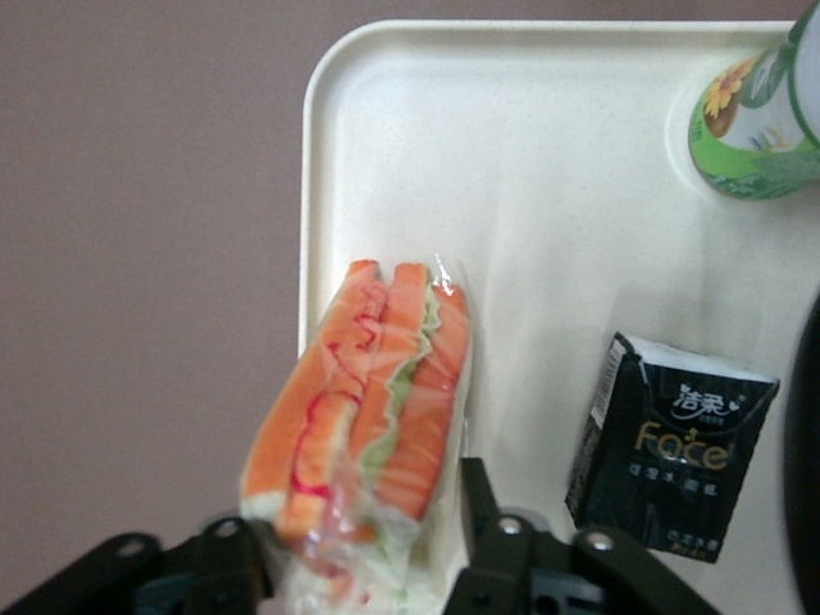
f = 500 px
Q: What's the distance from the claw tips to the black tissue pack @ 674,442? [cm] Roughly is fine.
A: Approximately 10 cm
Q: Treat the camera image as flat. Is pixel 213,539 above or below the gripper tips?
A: Below
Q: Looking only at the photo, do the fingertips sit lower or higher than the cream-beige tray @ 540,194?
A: Lower
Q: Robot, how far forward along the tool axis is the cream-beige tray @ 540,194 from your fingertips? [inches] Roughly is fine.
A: Approximately 2 in
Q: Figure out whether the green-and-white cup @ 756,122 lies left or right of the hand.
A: Right
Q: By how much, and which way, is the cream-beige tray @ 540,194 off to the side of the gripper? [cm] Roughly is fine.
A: Right: 6 cm
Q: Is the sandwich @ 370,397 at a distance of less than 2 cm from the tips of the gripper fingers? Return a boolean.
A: False
